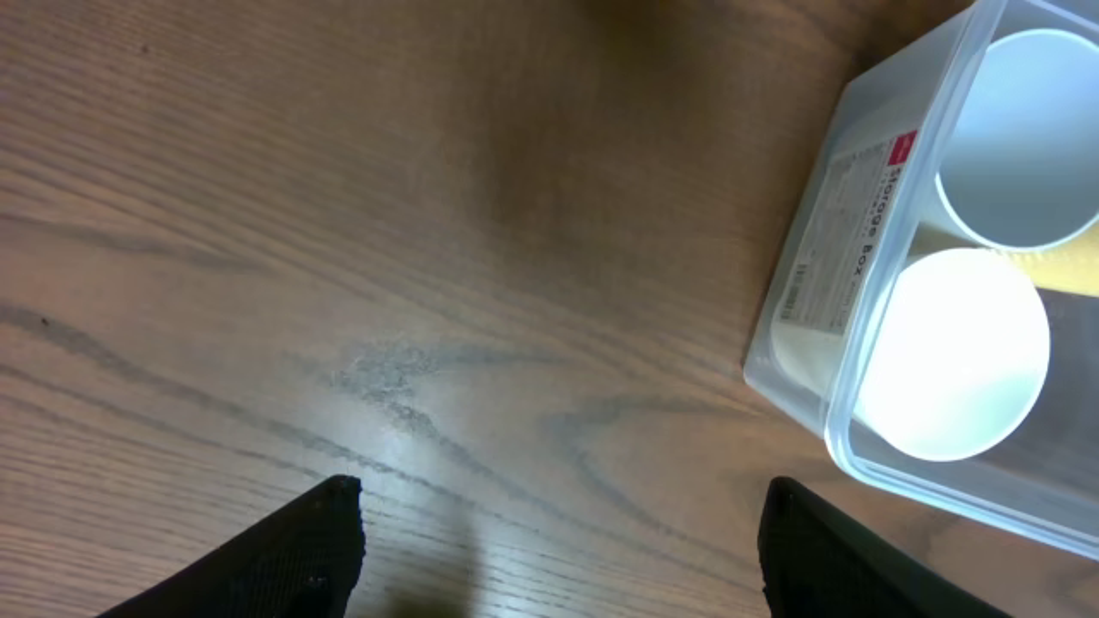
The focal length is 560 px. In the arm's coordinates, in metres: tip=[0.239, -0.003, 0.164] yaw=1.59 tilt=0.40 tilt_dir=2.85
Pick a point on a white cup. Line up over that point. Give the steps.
White cup: pixel (1017, 181)
Where the gripper would land: (511, 355)
Gap right in the image ≈ 0.206 m
Gap up in the image ≈ 0.080 m
Image right, in the arm's axes = (cos(yaw), sin(yaw)) = (cos(1.59), sin(1.59)) = (-0.019, 1.000)
Image up, in the arm's axes = (-sin(yaw), cos(yaw)) = (-1.000, -0.019)
Move = gap right × image right + gap up × image up = 0.206 × (-0.019, 1.000) + 0.080 × (-1.000, -0.019) = (-0.084, 0.204) m
New position = tip + move = (0.239, -0.003) + (-0.084, 0.204) = (0.155, 0.201) m
Distance to move = √((-0.084)² + 0.204²) = 0.221 m
Lined up to begin with (within 0.02 m)? 0.221 ≥ 0.02, so no
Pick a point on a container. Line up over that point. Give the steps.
Container: pixel (856, 181)
Where the gripper would land: (511, 355)
Gap right in the image ≈ 0.136 m
Gap up in the image ≈ 0.078 m
Image right, in the arm's axes = (cos(yaw), sin(yaw)) = (cos(1.59), sin(1.59)) = (-0.019, 1.000)
Image up, in the arm's axes = (-sin(yaw), cos(yaw)) = (-1.000, -0.019)
Move = gap right × image right + gap up × image up = 0.136 × (-0.019, 1.000) + 0.078 × (-1.000, -0.019) = (-0.081, 0.135) m
New position = tip + move = (0.239, -0.003) + (-0.081, 0.135) = (0.158, 0.132) m
Distance to move = √((-0.081)² + 0.135²) = 0.157 m
Lined up to begin with (within 0.02 m)? 0.157 ≥ 0.02, so no
